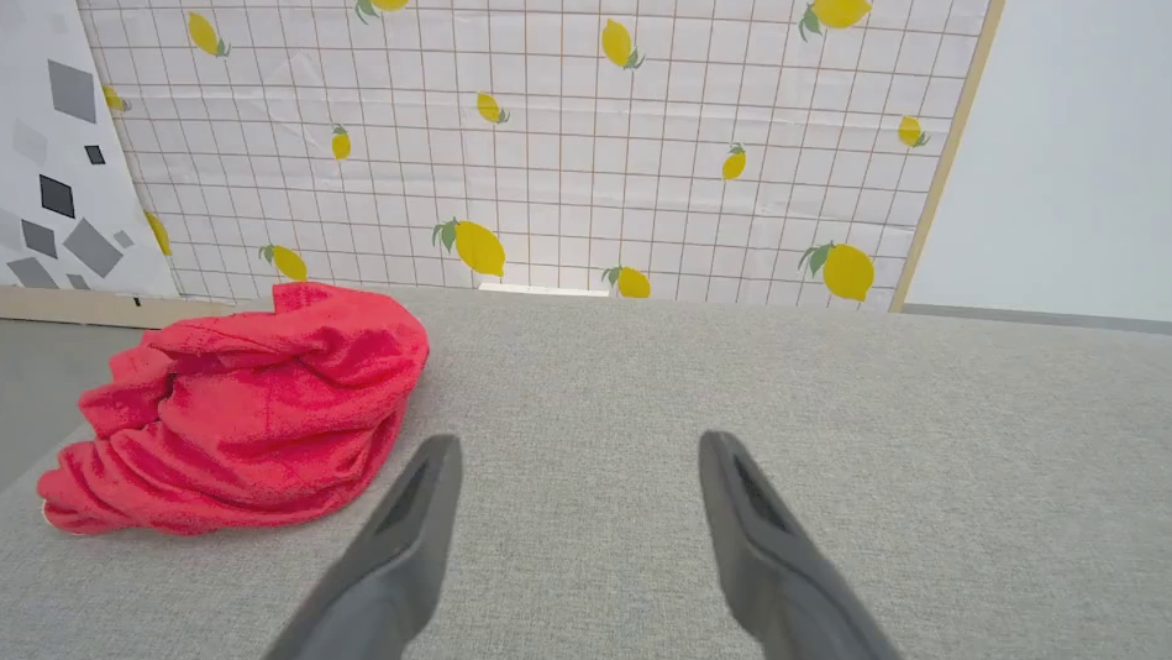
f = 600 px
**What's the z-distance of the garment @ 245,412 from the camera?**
10.7in

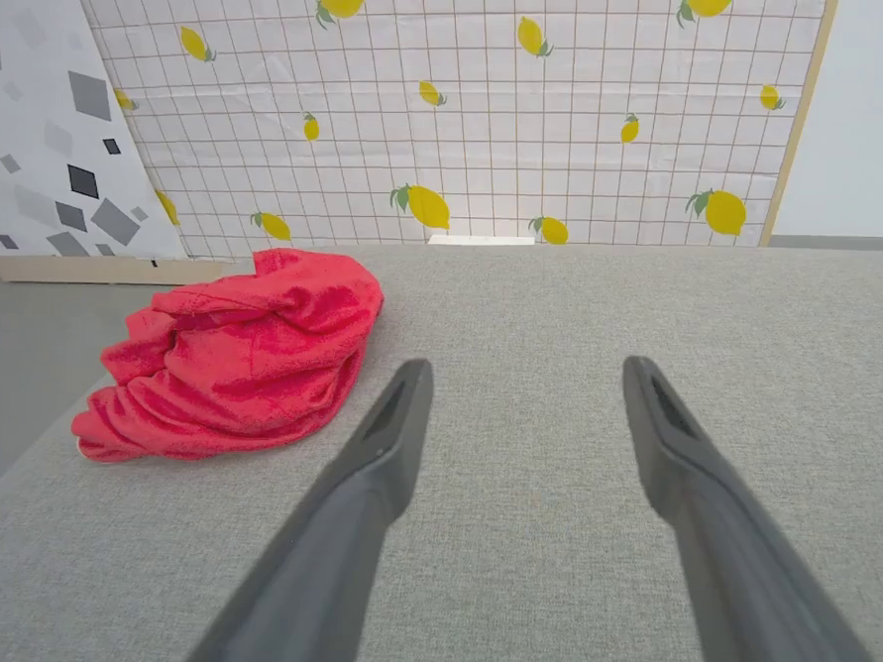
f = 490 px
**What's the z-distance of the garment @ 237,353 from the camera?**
10.7in

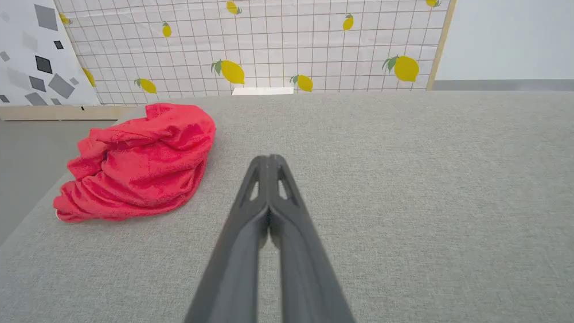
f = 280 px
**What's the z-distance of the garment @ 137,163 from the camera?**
11.4in

